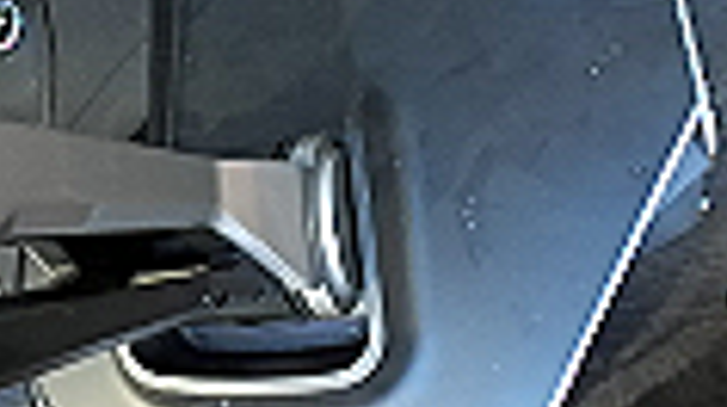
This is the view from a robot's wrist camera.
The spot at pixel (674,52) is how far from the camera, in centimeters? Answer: 36.0
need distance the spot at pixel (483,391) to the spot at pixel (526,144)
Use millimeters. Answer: 161
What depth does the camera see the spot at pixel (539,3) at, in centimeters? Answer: 38.1
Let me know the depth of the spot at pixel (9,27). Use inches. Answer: 19.8
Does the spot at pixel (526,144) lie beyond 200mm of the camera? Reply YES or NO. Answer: YES.
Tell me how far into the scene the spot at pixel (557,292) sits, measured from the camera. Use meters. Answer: 0.350
